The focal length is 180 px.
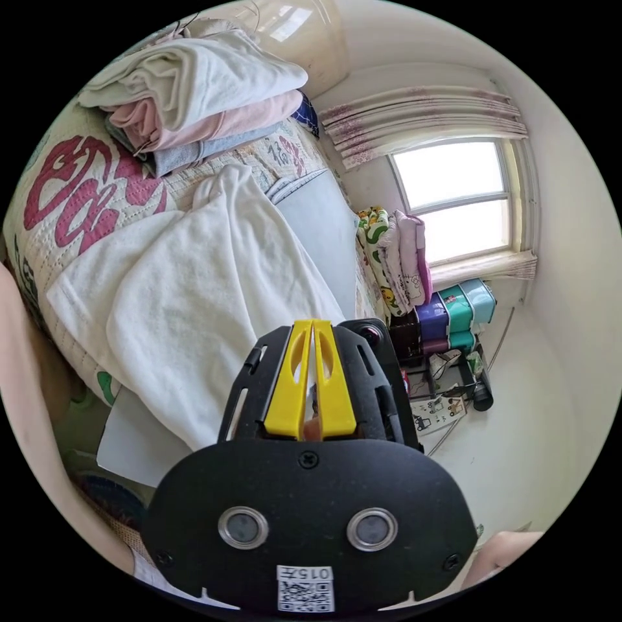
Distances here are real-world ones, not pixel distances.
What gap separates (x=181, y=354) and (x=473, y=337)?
103.12 inches

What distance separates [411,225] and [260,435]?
1.524 metres

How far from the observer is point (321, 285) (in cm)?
41.7

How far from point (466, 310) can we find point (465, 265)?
675mm

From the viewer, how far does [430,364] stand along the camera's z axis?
6.258 ft

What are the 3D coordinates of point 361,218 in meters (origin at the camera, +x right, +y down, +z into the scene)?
(0.447, -0.886, 1.456)

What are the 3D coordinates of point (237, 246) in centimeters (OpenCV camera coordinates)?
(-9.9, -9.3, 21.8)

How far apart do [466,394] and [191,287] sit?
8.522 ft

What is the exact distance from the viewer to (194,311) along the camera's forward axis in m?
0.145

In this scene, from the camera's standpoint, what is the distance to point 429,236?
6.245 ft

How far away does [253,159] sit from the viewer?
324mm

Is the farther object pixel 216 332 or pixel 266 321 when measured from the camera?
pixel 266 321

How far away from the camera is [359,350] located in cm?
9.6

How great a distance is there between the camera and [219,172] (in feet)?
0.712

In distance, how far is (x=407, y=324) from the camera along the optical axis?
183.4cm

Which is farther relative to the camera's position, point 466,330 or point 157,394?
point 466,330

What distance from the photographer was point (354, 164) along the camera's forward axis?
1.299 meters

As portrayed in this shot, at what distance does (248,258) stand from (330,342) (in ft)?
0.587

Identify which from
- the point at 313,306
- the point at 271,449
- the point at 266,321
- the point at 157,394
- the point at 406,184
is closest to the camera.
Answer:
the point at 271,449

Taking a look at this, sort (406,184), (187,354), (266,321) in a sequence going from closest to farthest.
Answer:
(187,354), (266,321), (406,184)

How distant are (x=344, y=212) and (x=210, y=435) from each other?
1257 millimetres

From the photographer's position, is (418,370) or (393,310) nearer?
(393,310)

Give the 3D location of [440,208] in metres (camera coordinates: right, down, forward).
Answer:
(1.530, -1.284, 1.611)
